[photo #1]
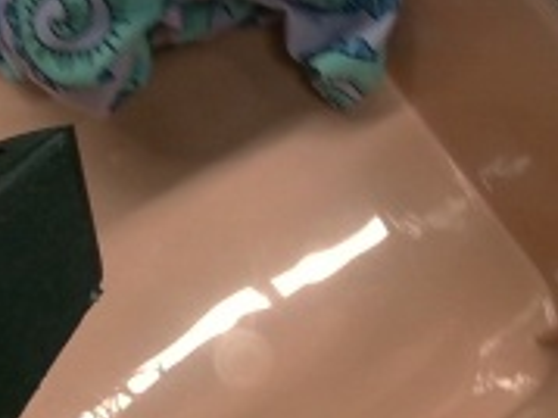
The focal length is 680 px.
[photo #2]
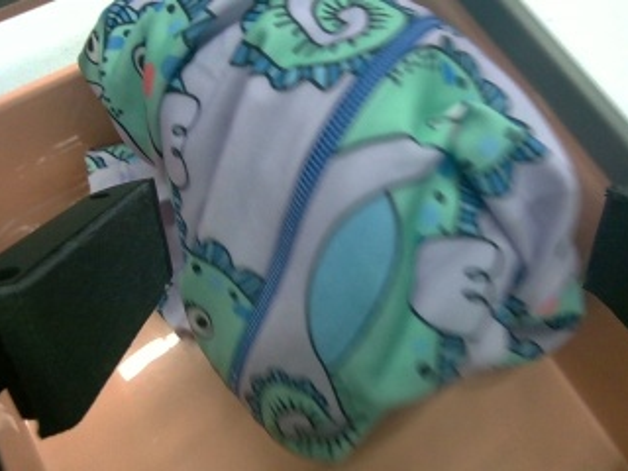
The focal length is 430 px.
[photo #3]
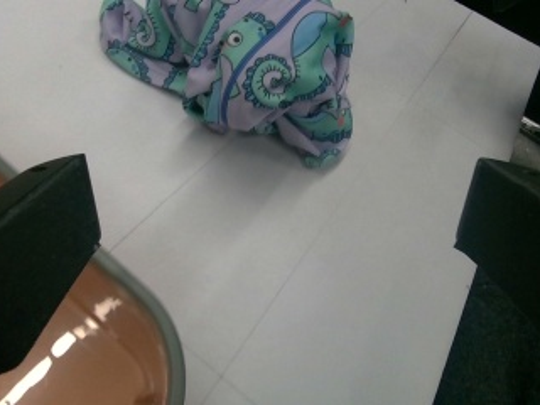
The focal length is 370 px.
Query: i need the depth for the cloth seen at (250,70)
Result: Around 200 millimeters.
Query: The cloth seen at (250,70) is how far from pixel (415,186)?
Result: Around 174 millimeters.
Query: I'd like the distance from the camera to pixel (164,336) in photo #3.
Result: Around 111 millimeters.
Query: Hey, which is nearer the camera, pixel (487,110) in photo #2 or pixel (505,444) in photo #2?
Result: Pixel (487,110) in photo #2.
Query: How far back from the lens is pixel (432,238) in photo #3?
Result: Around 277 millimeters.
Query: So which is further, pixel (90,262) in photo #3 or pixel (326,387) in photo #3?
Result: Pixel (326,387) in photo #3.
